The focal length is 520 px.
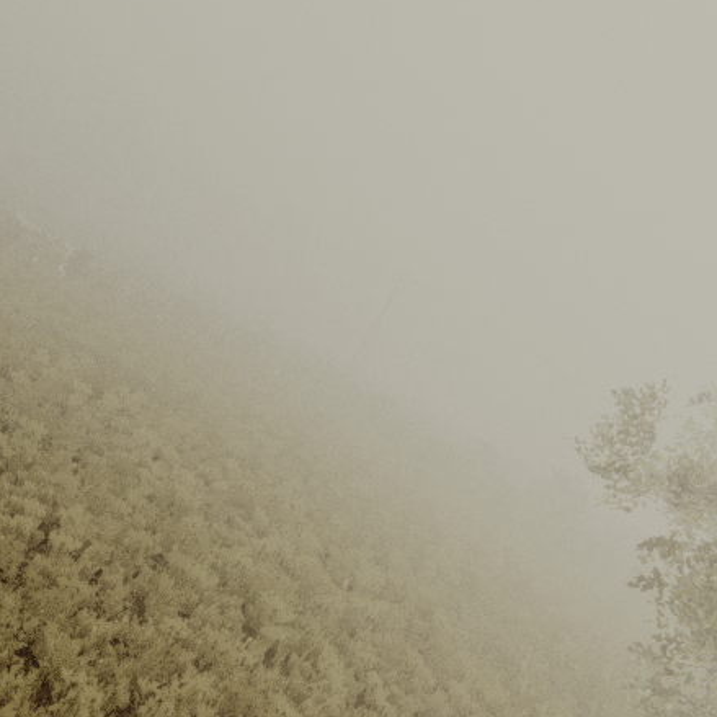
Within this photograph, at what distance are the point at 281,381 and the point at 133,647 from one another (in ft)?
77.0

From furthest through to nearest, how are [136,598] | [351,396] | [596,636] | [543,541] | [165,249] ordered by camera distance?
[165,249]
[351,396]
[543,541]
[596,636]
[136,598]

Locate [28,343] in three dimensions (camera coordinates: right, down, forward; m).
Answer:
(-9.17, -0.40, 13.55)

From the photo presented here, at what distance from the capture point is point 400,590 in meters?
12.2

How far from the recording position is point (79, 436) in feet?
32.6

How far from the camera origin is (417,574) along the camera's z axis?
13486 millimetres

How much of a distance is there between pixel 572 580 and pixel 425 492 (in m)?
6.59

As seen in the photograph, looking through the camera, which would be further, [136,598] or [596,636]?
[596,636]

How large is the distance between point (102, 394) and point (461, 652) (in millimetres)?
10312

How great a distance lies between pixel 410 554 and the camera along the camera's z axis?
14811 mm

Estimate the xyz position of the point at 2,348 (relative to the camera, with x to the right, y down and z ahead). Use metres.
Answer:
(-8.69, -0.23, 11.84)

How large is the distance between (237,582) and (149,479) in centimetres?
371

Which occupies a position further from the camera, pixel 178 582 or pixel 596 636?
pixel 596 636

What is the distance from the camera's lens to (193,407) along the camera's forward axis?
1558cm

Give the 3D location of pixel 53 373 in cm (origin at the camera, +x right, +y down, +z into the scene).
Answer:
(-751, 37, 1206)

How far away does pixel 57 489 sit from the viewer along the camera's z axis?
8.01m

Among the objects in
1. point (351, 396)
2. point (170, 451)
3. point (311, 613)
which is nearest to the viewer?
point (311, 613)

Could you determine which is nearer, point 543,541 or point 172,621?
point 172,621

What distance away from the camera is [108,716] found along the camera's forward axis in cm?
550

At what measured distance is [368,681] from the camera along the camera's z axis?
8395mm
